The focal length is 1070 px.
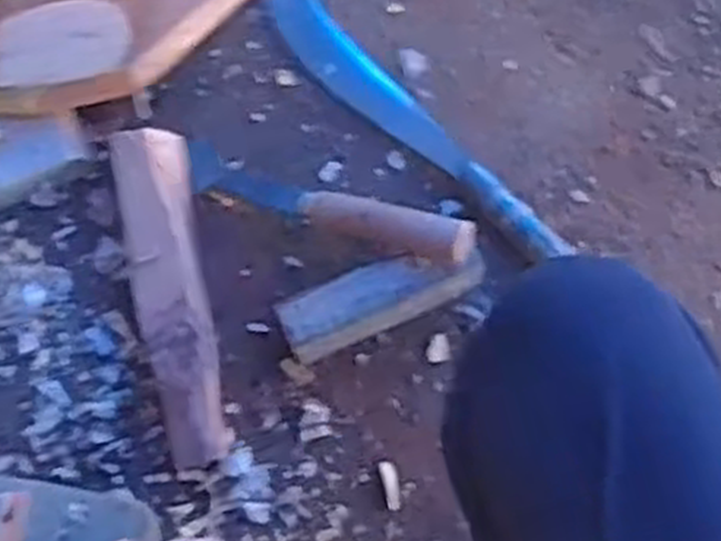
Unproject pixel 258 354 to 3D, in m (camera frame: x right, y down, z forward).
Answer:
(-0.080, 0.066, 0.844)

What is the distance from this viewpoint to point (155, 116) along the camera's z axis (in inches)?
36.51

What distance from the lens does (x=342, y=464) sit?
0.82 meters

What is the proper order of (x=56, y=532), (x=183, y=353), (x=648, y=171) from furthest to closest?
(x=648, y=171) → (x=183, y=353) → (x=56, y=532)

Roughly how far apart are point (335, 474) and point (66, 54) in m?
0.40

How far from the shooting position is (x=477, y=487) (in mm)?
567

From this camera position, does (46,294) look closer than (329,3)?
Yes

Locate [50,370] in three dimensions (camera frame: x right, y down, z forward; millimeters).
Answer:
(-238, 77, 841)

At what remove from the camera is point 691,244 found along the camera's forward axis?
869 mm

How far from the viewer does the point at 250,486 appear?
81.1 cm

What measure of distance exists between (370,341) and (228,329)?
0.11 metres

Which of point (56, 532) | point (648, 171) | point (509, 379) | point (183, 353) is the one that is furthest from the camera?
point (648, 171)

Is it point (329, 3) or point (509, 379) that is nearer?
point (509, 379)

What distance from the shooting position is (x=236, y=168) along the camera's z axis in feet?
2.95

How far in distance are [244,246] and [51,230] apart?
0.16 m

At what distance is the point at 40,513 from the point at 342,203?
0.31 meters

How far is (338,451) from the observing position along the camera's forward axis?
0.82m

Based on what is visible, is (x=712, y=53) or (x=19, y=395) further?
(x=712, y=53)

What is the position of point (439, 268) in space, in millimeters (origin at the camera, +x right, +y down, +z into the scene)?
(61, -2, 824)

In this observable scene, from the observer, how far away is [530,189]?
0.89 meters

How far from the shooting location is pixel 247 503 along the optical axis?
0.81 meters

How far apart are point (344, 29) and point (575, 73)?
20.7 cm

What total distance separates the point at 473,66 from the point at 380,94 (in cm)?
8.7
